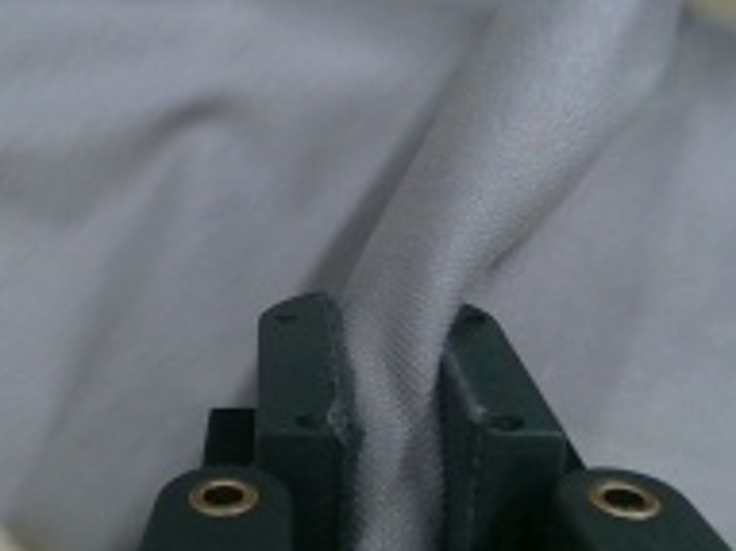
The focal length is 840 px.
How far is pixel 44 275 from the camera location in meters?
0.19

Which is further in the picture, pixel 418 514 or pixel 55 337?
pixel 55 337

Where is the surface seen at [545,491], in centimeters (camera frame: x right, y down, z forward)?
(1.6, 2.0, 7.9)

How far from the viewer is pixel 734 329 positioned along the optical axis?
19.9 centimetres

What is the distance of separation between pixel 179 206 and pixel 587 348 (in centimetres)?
10.1

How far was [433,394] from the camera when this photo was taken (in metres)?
0.09

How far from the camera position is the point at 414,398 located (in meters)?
0.09

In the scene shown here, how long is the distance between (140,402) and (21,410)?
0.03 m

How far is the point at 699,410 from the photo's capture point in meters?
0.19

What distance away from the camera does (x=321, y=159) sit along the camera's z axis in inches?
8.36

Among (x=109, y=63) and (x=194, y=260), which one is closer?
(x=194, y=260)

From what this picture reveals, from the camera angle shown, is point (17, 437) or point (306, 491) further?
point (17, 437)

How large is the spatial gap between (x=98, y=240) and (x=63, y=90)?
4.8 centimetres

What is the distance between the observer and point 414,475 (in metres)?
0.09

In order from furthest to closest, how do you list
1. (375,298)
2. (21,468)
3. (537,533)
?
(21,468) → (375,298) → (537,533)

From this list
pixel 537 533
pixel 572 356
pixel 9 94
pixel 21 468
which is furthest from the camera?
pixel 9 94

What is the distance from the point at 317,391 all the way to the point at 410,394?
0.043 ft

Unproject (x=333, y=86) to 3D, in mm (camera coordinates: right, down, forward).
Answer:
(-10, -51, 227)

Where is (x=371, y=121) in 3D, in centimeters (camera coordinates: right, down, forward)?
(0.0, -4.0, 21.9)

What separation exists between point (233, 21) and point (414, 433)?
17.7 centimetres

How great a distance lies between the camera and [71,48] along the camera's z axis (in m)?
0.23

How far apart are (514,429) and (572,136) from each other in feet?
0.21

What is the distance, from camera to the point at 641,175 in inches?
8.44
